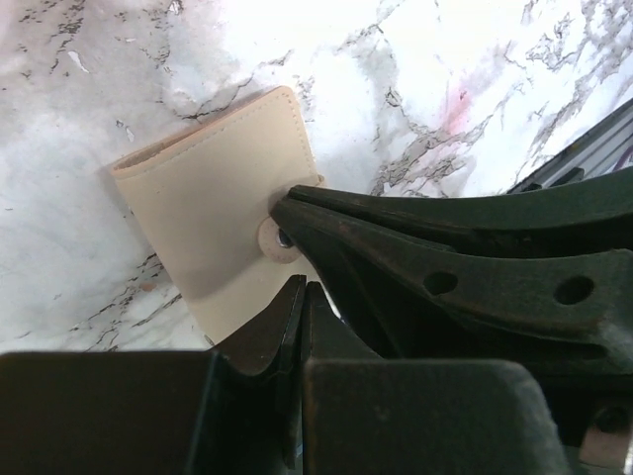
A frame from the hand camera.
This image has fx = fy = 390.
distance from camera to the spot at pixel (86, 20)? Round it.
approx. 11 cm
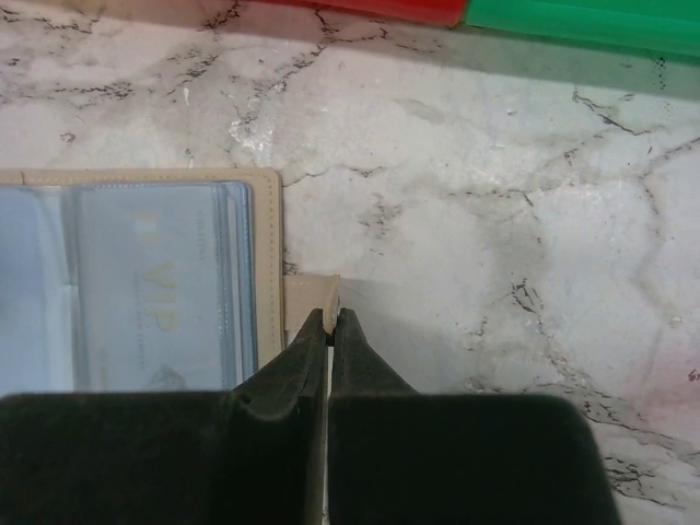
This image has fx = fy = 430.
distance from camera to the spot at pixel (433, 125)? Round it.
approx. 15 cm
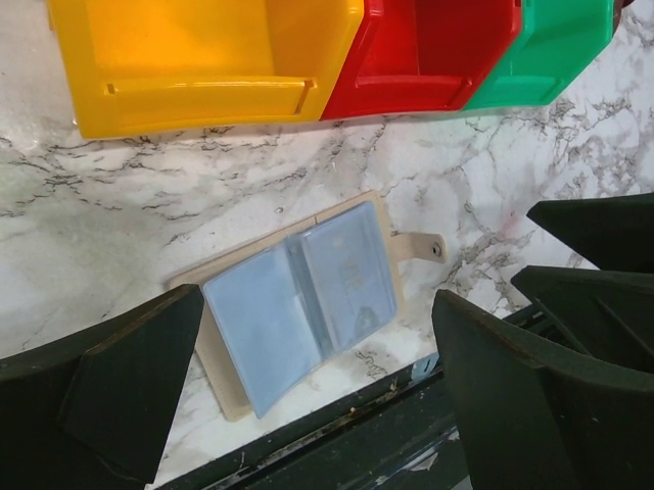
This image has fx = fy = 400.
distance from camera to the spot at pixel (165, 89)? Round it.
approx. 17 cm
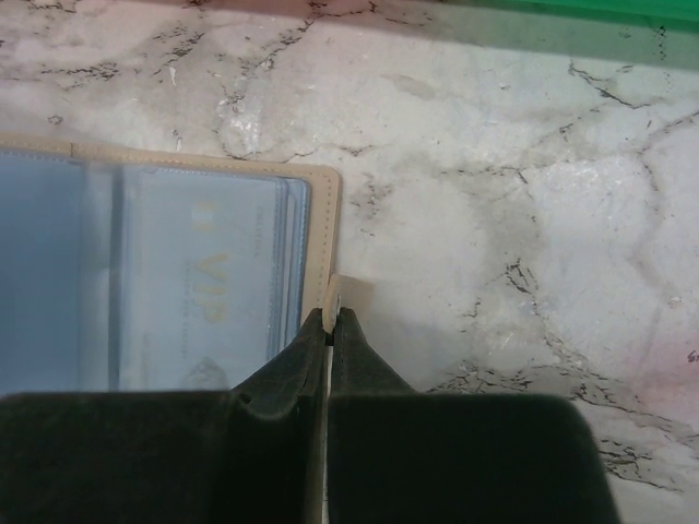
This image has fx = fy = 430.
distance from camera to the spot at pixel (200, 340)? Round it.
approx. 17 cm
